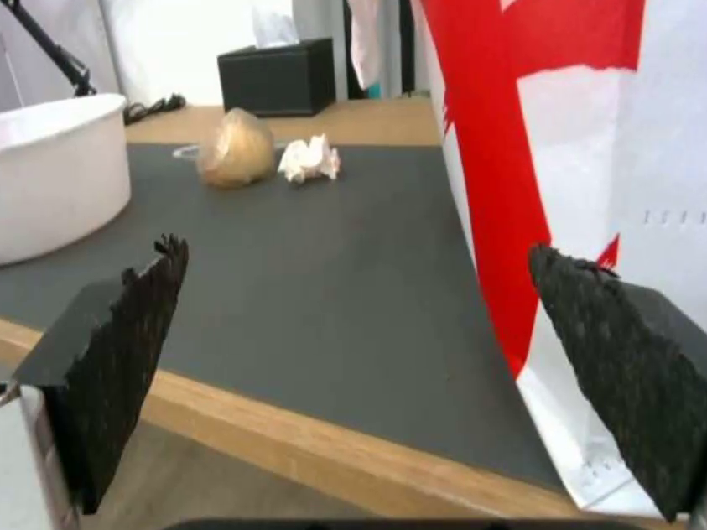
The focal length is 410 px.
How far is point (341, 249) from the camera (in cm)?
36.4
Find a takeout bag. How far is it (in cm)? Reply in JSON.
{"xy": [591, 118], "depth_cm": 13.5}
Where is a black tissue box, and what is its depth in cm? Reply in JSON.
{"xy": [277, 78], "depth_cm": 76.9}
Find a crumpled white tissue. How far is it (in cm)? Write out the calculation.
Pixel: (309, 158)
Edge pixels: (279, 163), (339, 155)
Size in pixels = sqrt((339 - 279)^2 + (163 - 155)^2) = 61 px
True size ≈ 7.1 cm
Depth = focal length * true size / size in pixels = 410 * 7.1 / 61 = 47.7 cm
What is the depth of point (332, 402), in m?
0.233
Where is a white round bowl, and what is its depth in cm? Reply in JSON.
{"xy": [20, 179], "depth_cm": 37.7}
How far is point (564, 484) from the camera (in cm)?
17.3
